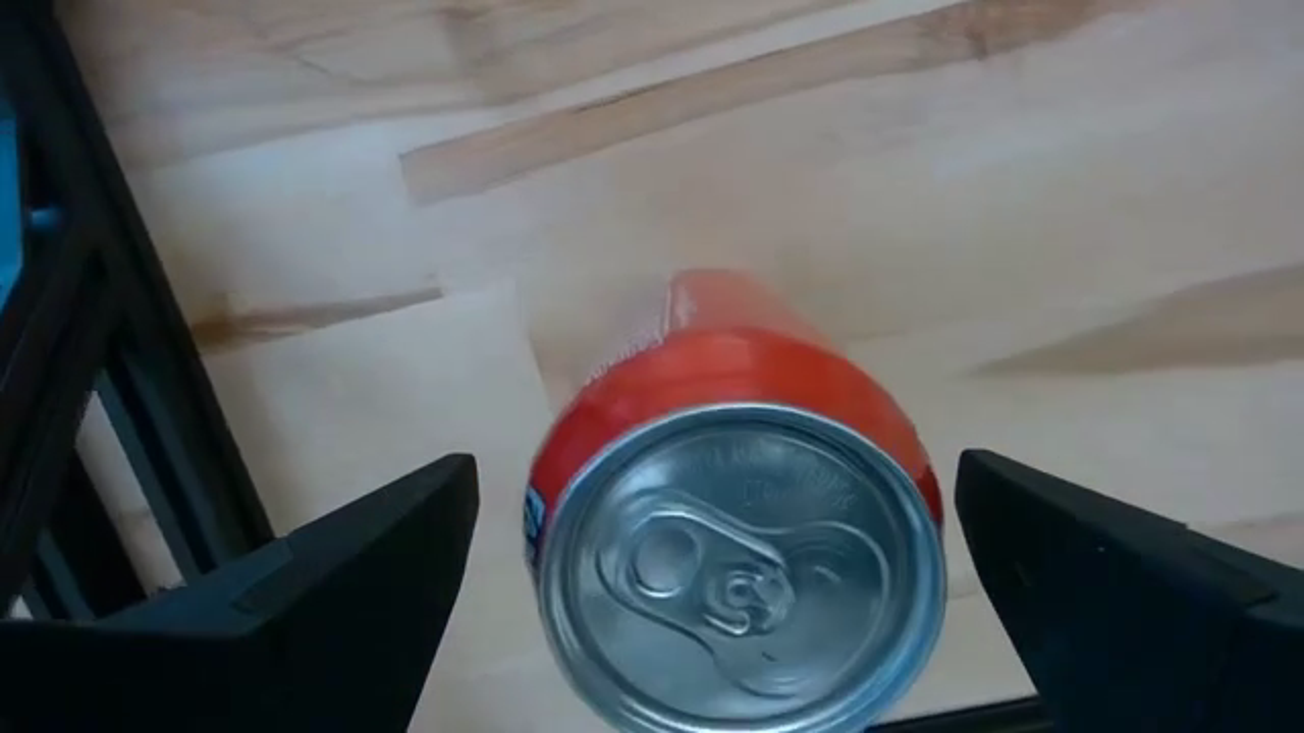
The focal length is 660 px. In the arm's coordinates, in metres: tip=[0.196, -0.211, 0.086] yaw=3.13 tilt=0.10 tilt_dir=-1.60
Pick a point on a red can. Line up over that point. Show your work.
Red can: at (738, 550)
Going straight down, the gripper lands at: (718, 487)
Offset right in the image ≈ 0.001 m
Offset up in the image ≈ 0.000 m
Image right, in the arm's axes = (cos(yaw), sin(yaw)) = (cos(3.13), sin(3.13)) = (-1.000, 0.012)
Image up, in the arm's axes = (-sin(yaw), cos(yaw)) = (-0.012, -1.000)
Move = offset right × image right + offset up × image up = 0.001 × (-1.000, 0.012) + 0.000 × (-0.012, -1.000) = (-0.001, 0.000) m
New position = tip + move = (0.196, -0.211) + (-0.001, 0.000) = (0.195, -0.211) m
Length of the move = √((-0.001)² + 0.000²) = 0.001 m
Lined up before moving (within 0.02 m)? 0.001 < 0.02, so yes
